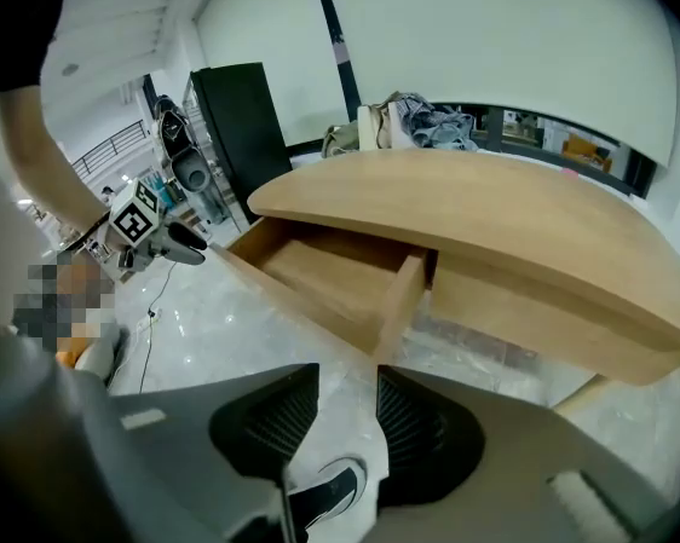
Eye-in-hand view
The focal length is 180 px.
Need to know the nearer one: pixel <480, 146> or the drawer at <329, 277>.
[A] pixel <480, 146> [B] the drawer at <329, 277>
B
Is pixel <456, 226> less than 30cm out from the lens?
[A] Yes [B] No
A
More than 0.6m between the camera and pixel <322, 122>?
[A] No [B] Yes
B
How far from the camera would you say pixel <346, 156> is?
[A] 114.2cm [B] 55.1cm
B
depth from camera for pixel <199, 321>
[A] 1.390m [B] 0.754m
B
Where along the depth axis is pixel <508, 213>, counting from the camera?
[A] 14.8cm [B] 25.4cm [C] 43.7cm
A
